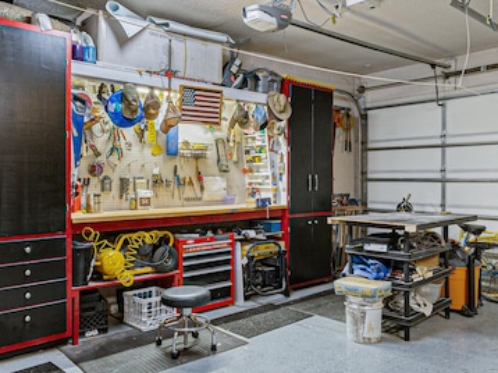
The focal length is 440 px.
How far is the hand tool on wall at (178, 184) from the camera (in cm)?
478.7
